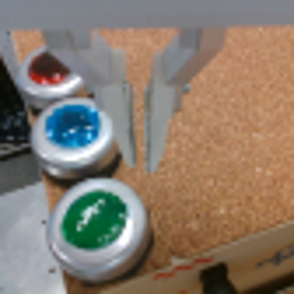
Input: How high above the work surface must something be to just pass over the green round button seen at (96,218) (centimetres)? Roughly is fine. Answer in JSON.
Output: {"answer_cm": 4}
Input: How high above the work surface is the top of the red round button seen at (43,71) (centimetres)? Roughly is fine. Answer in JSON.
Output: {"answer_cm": 4}
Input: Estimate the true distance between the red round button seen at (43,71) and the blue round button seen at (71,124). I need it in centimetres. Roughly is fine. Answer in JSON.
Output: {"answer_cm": 7}
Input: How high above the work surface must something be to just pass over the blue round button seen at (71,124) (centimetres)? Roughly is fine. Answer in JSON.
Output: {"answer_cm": 4}
